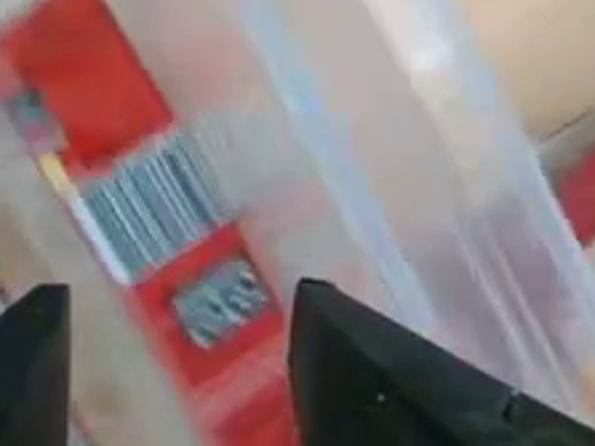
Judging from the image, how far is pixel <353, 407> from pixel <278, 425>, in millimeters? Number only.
177
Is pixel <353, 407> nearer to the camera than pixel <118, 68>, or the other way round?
pixel <353, 407>
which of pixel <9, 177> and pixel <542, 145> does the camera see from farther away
pixel <542, 145>
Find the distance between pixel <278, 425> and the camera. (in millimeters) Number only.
264
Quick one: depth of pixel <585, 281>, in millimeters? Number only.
273
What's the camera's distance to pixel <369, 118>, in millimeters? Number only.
262
